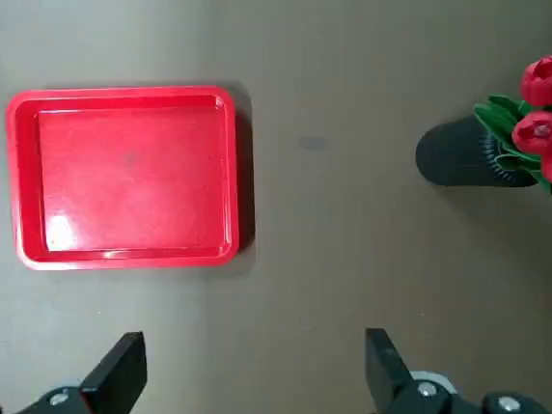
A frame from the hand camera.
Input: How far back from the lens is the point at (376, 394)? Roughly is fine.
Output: Roughly 12 centimetres
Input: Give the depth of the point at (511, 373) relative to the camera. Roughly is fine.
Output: Roughly 61 centimetres
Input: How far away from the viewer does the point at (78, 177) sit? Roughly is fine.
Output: Roughly 58 centimetres
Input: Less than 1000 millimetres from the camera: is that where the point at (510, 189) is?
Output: Yes
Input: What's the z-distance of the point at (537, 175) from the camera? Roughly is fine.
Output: Roughly 35 centimetres
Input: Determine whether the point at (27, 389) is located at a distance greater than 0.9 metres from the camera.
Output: No
